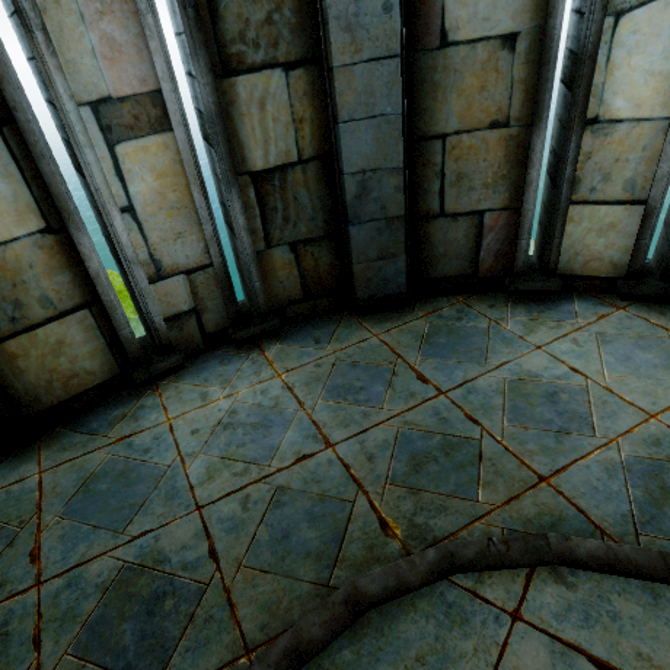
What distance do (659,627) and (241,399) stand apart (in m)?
2.83

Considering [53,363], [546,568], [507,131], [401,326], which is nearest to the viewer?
[546,568]

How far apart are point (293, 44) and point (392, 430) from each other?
2746 mm

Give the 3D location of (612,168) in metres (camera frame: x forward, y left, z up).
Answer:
(3.75, -2.14, 1.27)

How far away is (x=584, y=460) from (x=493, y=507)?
68 cm

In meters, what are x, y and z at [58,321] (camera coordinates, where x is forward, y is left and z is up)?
(3.39, 2.04, 0.09)

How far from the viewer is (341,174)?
12.4 feet

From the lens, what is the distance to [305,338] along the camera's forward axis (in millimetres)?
4257

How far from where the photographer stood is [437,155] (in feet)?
12.6

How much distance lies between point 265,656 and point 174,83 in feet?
11.3

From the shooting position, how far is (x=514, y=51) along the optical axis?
3.45 meters

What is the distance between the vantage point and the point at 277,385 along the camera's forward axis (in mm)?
3747

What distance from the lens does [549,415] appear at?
3154 millimetres

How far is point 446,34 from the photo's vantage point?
11.2 ft

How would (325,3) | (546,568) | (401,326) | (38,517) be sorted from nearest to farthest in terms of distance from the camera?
(546,568) < (38,517) < (325,3) < (401,326)

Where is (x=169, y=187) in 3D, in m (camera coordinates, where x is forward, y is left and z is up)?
(3.49, 1.23, 1.08)

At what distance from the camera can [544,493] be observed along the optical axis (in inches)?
105

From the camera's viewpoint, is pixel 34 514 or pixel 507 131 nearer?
pixel 34 514

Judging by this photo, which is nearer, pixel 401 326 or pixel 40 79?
pixel 40 79

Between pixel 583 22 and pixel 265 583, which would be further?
pixel 583 22

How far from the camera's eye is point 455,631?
211 centimetres

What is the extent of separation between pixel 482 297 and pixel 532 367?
3.57 feet

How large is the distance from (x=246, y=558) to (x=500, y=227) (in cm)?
334
